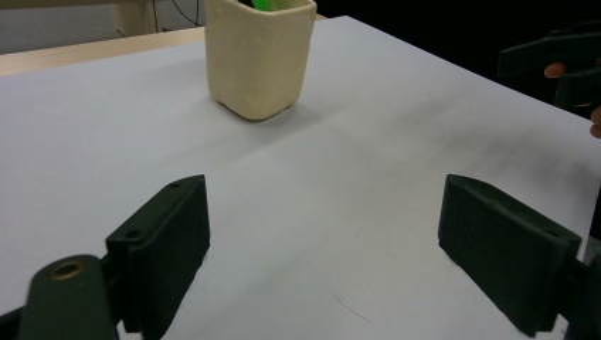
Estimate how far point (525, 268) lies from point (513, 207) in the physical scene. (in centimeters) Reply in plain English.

The 3D distance between point (513, 207) and point (525, 268) comes to 1.4 centimeters.

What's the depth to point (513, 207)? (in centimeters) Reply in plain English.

The depth of point (513, 207) is 7.5 centimeters.

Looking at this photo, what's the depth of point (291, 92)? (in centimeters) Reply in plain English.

From where the picture was taken, point (291, 92) is about 32.7 centimeters away.

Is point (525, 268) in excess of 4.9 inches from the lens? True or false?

False.

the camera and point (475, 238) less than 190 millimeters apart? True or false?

True.

